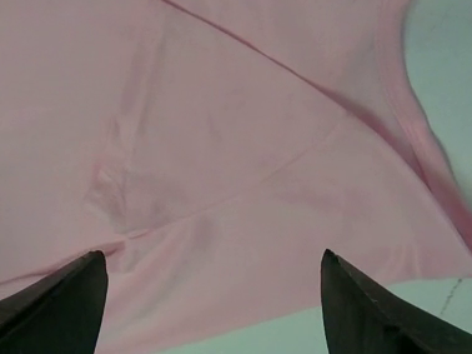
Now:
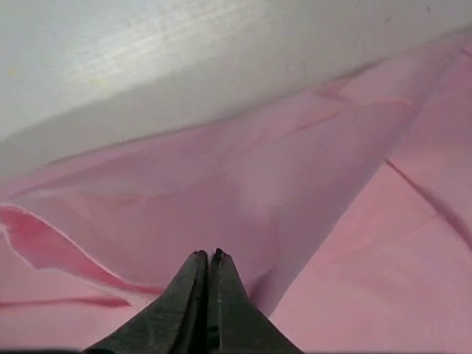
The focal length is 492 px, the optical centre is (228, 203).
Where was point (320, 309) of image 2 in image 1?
[245, 221]
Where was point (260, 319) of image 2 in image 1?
on the gripper
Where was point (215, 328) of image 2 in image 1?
on the gripper
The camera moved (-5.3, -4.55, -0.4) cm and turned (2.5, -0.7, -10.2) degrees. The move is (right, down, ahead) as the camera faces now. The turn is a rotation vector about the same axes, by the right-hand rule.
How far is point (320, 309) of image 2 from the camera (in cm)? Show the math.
Match in image 1: (245, 221)
Lens distortion: small
Without the rotation = (245, 221) rotated by (-2.5, 0.7, 10.2) degrees = (246, 246)
Shift in x = 246 - 320 = -74 px
Pixels from centre = 246 - 228 = 18 px
Depth = (focal length * move right - pixels from centre * move ahead) / shift = (492 * (-5.3) - 18 * (-0.4)) / (-74) = (-2607.6 - (-7.2)) / (-74) = -2600.4 / (-74) = 35.1 cm
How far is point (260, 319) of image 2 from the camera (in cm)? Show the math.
Match in image 1: it moves with the camera, so can't triangulate
Depth ≈ 9.2 cm
